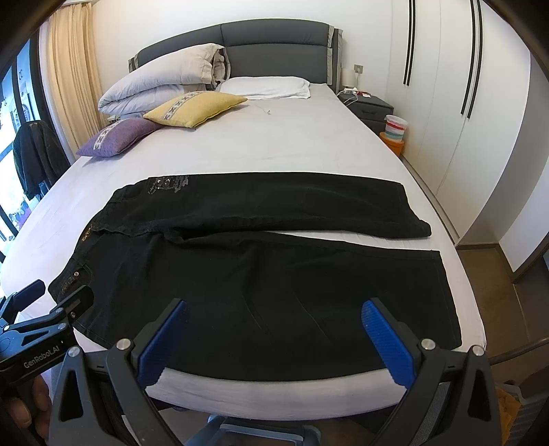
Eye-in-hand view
[request] Distance, the nightstand at (x=370, y=106) to the spot at (x=183, y=133)?
[reply] I get 1.78 m.
[request] Does the nightstand at (x=370, y=106) fall at a range of less than 3 m from the camera? Return a boolean.
[reply] True
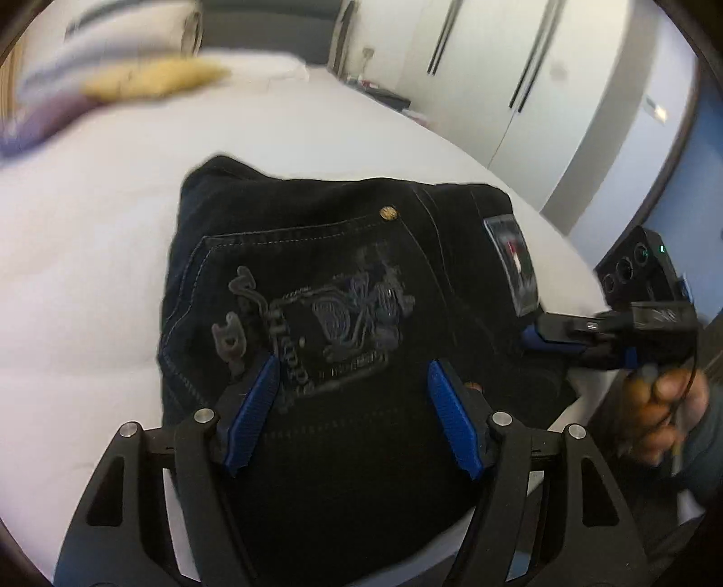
[request] Distance, the spot at (x=544, y=168) to the spot at (x=399, y=64)?
[reply] I get 1.74 m.
[request] Does the spot at (x=544, y=168) fall at a range of less than 2 m from the camera? Return a boolean.
[reply] True
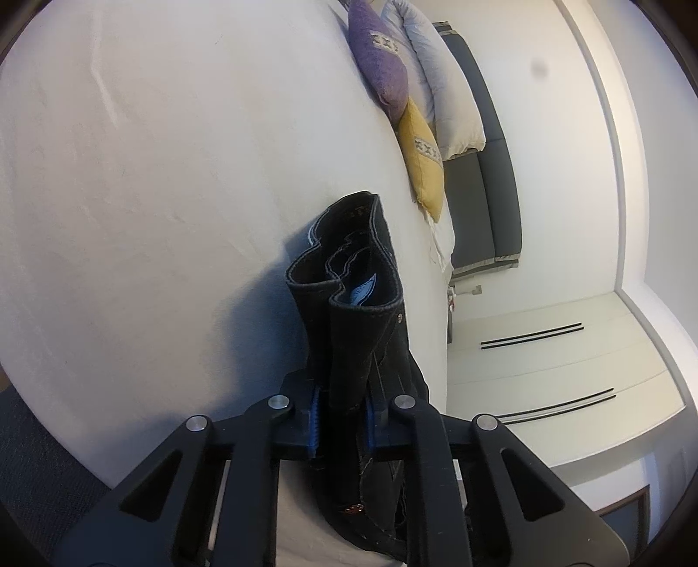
[request] Distance, the spot at (x=496, y=168) to the spot at (x=539, y=146)?
[reply] I get 0.50 m.
[request] Does the spot at (x=564, y=265) fall at a range of less than 1.2 m from the camera? Return a boolean.
[reply] False
